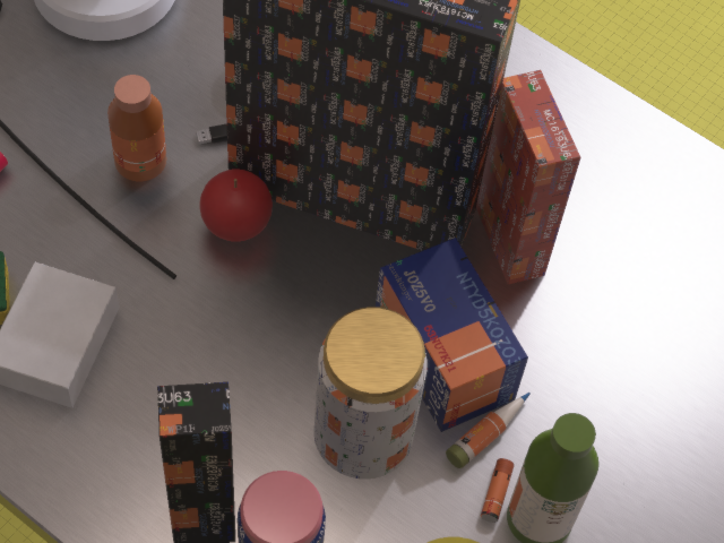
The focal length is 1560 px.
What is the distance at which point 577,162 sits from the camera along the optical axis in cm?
119.7

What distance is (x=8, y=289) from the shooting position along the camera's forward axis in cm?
130.2

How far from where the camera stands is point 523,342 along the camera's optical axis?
131.1 centimetres

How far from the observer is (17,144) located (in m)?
1.382

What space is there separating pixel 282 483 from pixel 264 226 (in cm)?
29.7

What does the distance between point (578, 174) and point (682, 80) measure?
1.062 m

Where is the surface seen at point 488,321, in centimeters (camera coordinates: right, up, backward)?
(9.9, -3.9, -123.0)

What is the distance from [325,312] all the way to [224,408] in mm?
286

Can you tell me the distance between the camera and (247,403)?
126.8 cm

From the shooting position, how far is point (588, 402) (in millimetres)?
1285

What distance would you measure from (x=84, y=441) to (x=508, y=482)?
1.109 ft

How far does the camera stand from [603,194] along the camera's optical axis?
4.565ft

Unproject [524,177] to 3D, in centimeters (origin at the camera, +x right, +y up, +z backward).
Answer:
(12.7, 7.4, -122.6)

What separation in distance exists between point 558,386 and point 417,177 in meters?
0.208

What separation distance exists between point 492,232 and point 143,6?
38.6 centimetres

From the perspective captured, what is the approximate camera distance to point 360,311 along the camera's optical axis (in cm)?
114.7

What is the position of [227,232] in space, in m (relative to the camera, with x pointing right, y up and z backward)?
(-0.113, 0.033, -1.311)

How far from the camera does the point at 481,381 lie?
1213mm
